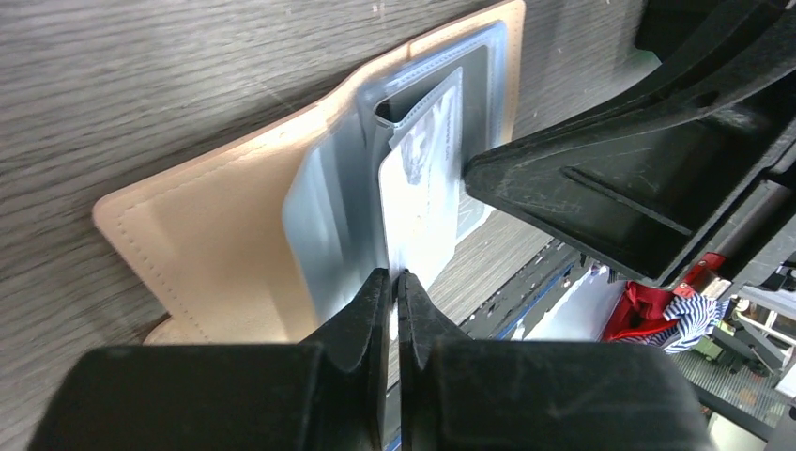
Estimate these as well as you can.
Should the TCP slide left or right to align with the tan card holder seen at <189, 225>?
left

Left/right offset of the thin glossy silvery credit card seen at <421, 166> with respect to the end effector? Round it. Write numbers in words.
one centimetre right

